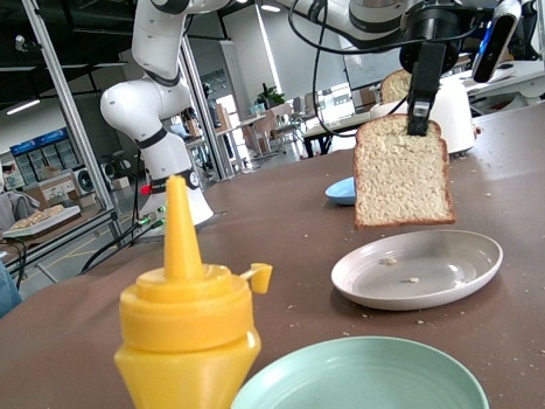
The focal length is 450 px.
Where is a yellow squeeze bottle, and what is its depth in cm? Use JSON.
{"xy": [188, 351], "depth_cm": 11.4}
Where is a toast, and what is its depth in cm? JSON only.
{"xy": [402, 170], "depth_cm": 50.6}
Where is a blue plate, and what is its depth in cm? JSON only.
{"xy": [341, 192], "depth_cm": 101.8}
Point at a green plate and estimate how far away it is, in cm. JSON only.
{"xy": [398, 396], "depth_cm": 36.6}
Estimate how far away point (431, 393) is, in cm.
35.4
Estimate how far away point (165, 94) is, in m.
1.08
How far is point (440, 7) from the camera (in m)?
0.48
